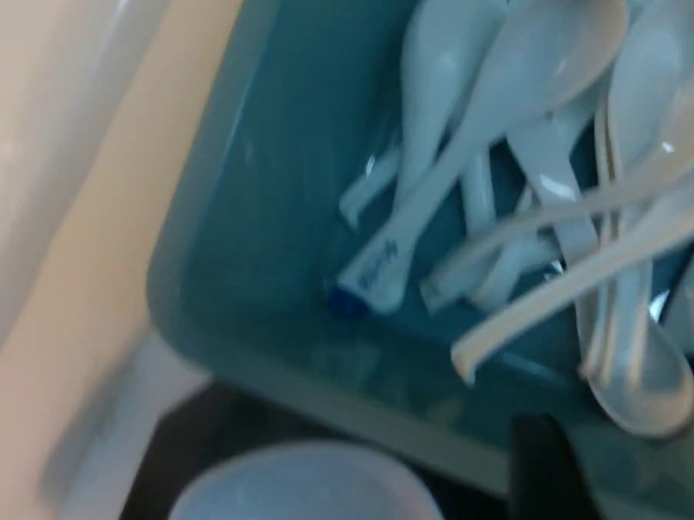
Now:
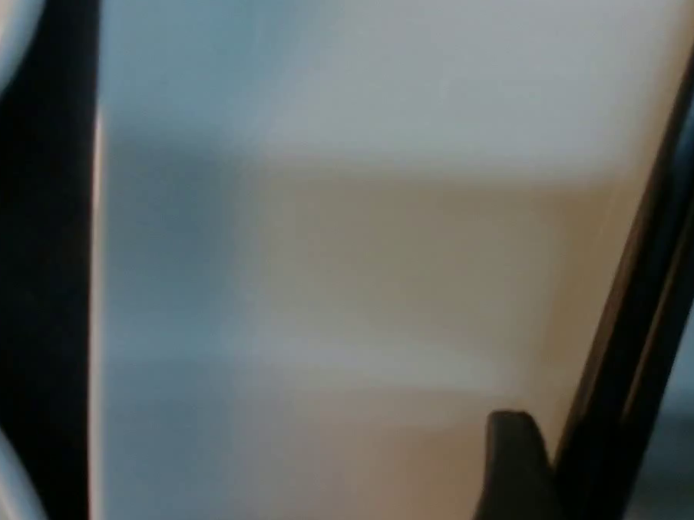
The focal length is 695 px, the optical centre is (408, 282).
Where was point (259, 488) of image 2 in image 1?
out of view
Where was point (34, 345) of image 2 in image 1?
out of view
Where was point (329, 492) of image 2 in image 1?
out of view
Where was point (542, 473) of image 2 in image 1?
on the gripper
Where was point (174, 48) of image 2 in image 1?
out of view
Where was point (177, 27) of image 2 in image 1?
out of view
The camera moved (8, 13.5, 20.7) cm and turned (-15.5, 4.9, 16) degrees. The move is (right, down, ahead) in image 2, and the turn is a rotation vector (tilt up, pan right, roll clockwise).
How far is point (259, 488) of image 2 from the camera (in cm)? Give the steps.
Same point in image 1: out of view, so can't triangulate
Estimated depth ≈ 14.3 cm
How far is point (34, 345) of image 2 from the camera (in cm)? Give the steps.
Same point in image 1: out of view, so can't triangulate
Estimated depth ≈ 14.3 cm
